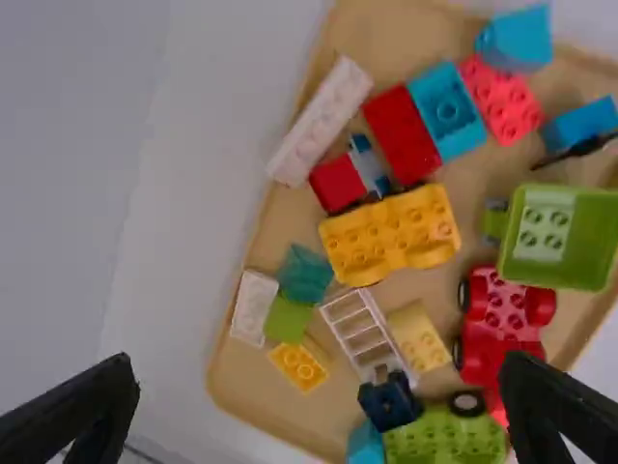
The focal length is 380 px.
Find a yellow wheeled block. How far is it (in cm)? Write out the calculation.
Location: (391, 235)
Endpoints: (328, 258), (453, 217)
Size in the image = sqrt((453 - 328)**2 + (258 - 217)**2) = 132 px
Real size ~ 9.5 cm
Distance = focal length * real size / size in the image = 380 * 9.5 / 132 = 27.3 cm
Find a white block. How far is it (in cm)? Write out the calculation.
Location: (321, 120)
Endpoints: (281, 183), (359, 67)
Size in the image = sqrt((359 - 281)**2 + (183 - 67)**2) = 140 px
Real size ~ 9.9 cm
Distance = focal length * real size / size in the image = 380 * 9.9 / 140 = 26.9 cm
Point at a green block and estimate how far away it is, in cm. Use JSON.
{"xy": [288, 320], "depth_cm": 31.1}
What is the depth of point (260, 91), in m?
0.30
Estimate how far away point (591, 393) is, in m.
0.07
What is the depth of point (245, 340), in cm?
33.9
